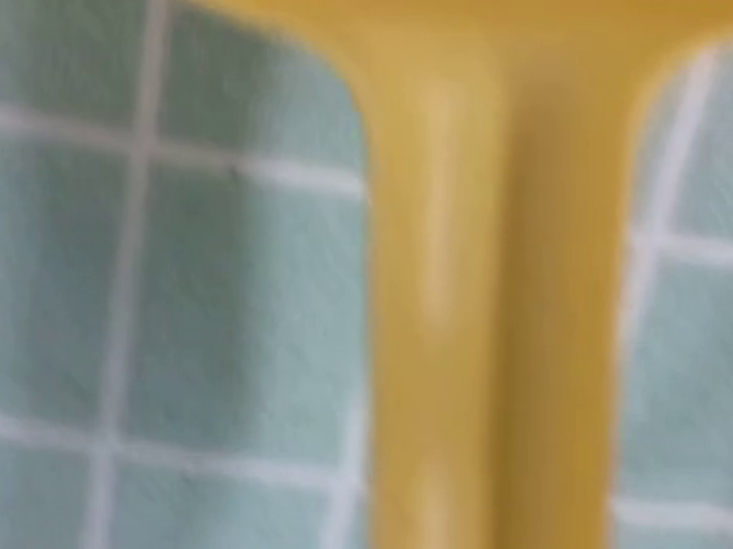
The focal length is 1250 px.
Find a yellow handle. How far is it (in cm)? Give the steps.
Location: (497, 148)
Edge pixels: (375, 457), (609, 450)
Apparent size = √((609 − 375)² + (457 − 450)²) = 234 px
Actual size ≈ 3.8 cm
Distance from the camera = focal length × actual size ÷ apparent size = 1250 × 3.8 ÷ 234 = 20.3 cm
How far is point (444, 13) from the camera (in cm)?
19.2
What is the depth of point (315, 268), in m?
0.24
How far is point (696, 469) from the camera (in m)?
0.27
